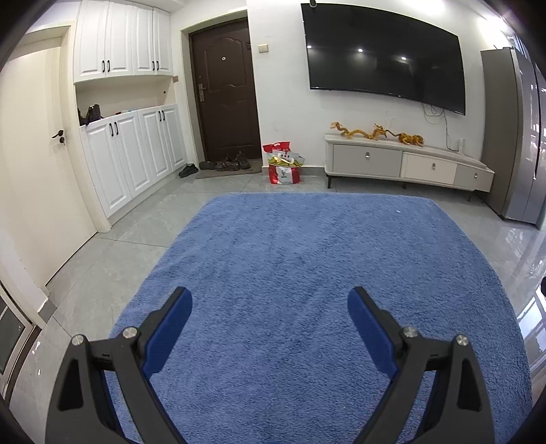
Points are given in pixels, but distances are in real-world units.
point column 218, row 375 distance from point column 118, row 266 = 48.2in
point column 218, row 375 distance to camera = 6.4in
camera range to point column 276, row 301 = 9.4in
